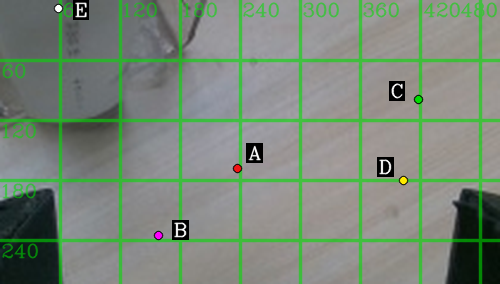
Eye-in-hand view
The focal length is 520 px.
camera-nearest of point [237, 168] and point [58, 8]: point [58, 8]
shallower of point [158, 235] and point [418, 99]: point [158, 235]
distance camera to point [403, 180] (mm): 223
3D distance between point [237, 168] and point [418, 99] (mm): 89
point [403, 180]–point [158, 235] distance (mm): 106
